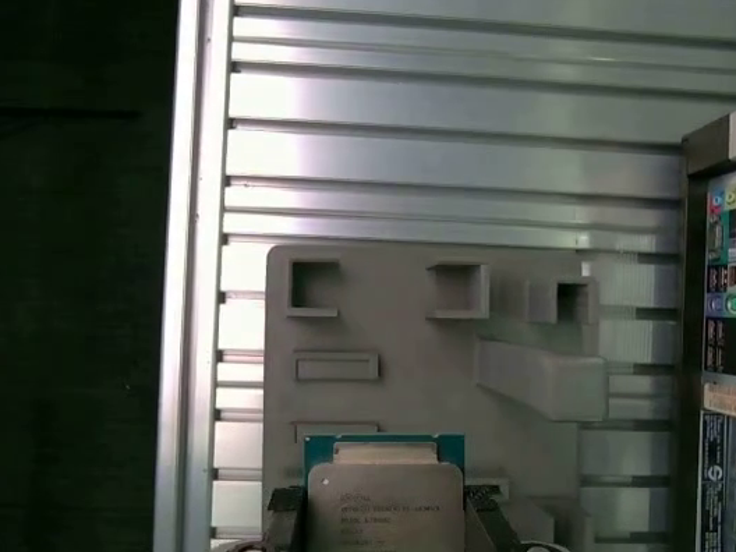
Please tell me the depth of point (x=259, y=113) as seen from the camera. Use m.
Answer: Approximately 0.383 m.
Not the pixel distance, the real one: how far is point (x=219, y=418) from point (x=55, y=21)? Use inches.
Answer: Somewhere around 46.8 in.
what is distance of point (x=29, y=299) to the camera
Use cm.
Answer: 115.7 cm from the camera.
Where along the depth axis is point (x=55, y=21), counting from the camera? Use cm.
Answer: 118.3 cm from the camera.
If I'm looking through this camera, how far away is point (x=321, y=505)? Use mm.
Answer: It's roughly 147 mm from the lens.
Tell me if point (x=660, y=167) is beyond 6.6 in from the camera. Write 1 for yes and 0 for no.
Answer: 1
